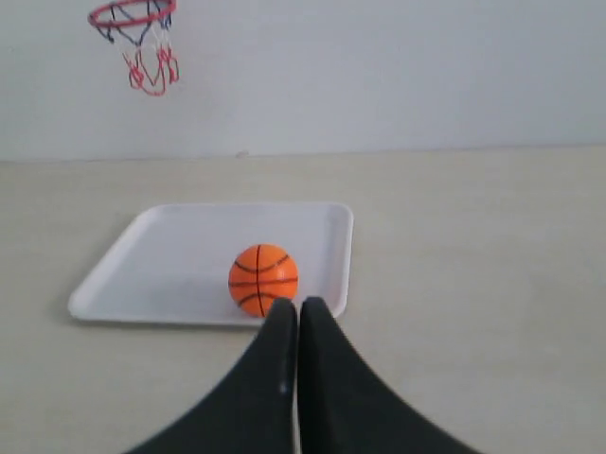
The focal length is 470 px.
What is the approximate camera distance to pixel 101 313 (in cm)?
43.8

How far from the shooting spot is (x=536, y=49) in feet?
1.891

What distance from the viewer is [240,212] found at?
0.566 metres

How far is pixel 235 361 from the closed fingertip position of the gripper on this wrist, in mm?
275

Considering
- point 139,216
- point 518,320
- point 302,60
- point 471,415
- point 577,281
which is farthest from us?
point 302,60

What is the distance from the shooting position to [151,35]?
63.7cm

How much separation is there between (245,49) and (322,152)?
18.1cm

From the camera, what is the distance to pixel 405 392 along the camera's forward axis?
1.095ft

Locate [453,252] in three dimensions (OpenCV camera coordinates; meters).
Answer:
(0.149, 0.044, 0.461)

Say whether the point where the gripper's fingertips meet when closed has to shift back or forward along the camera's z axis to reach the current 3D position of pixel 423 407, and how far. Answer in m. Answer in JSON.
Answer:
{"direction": "forward", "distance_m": 0.202}

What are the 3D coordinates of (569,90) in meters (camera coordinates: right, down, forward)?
(0.338, -0.149, 0.595)

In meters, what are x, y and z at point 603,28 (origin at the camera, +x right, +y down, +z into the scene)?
(0.355, -0.211, 0.552)

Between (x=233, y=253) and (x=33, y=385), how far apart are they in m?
0.208

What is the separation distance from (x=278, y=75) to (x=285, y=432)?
62.0cm

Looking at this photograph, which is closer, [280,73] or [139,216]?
[139,216]

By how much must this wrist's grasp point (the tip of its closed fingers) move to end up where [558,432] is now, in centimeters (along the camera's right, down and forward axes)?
(16.2, 11.0, 17.6)

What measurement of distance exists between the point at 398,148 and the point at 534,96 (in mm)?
183

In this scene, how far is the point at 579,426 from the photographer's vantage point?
0.978 ft

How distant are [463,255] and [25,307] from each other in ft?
1.414

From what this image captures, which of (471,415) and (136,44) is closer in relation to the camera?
(471,415)

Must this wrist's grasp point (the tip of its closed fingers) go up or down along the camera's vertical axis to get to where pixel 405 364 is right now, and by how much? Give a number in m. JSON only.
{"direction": "down", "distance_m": 0.086}

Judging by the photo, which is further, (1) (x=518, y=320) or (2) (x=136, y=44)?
(2) (x=136, y=44)

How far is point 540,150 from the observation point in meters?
0.625

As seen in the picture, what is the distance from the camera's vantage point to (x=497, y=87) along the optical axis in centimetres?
60.8

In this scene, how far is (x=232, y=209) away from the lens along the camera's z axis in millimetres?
573

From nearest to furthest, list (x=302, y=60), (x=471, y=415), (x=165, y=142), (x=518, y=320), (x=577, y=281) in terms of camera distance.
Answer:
(x=471, y=415) → (x=518, y=320) → (x=577, y=281) → (x=302, y=60) → (x=165, y=142)

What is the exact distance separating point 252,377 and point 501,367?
1.038 ft
